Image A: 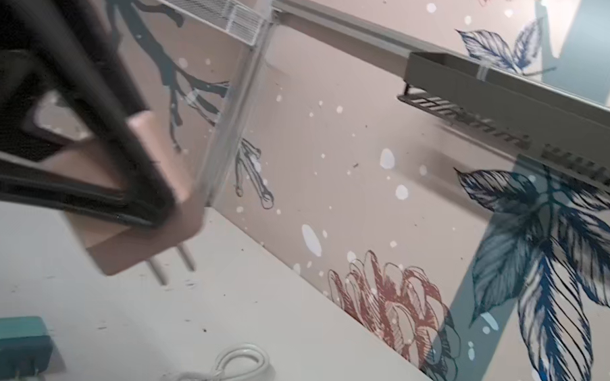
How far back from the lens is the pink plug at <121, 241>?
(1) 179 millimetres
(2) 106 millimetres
1
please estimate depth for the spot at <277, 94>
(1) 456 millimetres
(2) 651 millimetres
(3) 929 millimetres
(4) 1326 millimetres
3
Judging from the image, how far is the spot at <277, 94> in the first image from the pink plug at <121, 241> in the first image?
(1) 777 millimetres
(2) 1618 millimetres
1
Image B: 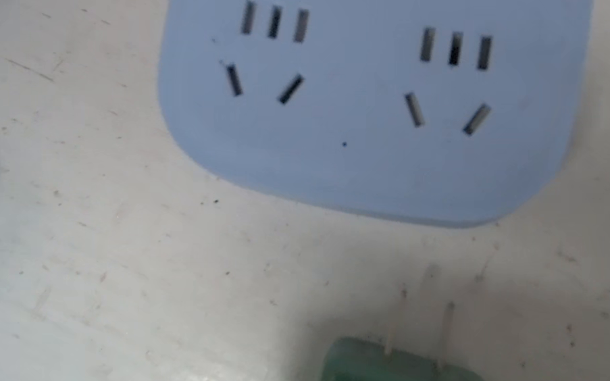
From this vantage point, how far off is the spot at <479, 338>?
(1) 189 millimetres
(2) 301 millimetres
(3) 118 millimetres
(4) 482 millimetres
3
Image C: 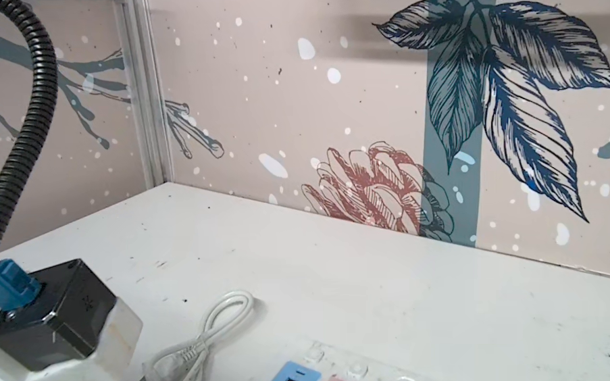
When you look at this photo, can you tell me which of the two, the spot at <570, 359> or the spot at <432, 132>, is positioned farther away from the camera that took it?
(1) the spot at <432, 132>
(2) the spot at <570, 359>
1
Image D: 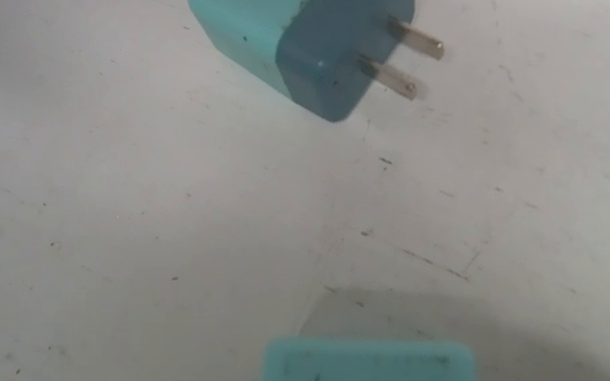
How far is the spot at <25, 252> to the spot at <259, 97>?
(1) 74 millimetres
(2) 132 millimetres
1
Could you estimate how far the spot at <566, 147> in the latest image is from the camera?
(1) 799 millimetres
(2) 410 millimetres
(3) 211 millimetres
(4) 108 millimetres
4
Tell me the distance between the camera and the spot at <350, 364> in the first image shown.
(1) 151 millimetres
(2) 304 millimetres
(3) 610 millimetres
3
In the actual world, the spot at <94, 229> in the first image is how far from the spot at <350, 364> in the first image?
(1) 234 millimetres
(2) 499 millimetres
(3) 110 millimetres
2
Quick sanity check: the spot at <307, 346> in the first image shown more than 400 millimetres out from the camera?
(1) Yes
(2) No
1
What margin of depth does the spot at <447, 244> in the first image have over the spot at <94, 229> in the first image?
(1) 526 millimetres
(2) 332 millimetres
1
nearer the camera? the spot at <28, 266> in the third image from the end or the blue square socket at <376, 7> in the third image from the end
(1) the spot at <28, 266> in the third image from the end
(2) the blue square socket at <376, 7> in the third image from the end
2
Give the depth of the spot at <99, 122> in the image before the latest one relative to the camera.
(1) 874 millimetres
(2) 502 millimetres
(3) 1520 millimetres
1
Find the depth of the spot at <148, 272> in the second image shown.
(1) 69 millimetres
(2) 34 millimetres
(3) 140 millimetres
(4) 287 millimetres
3
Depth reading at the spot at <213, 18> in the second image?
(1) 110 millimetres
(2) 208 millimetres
1
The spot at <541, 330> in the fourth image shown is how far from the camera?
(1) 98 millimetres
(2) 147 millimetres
1
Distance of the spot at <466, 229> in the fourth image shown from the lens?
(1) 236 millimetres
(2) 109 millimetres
2
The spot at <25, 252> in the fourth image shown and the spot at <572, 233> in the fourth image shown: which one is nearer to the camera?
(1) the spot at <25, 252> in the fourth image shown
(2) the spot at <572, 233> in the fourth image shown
2
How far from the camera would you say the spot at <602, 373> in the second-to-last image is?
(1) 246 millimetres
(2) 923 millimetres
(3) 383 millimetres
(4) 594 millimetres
3
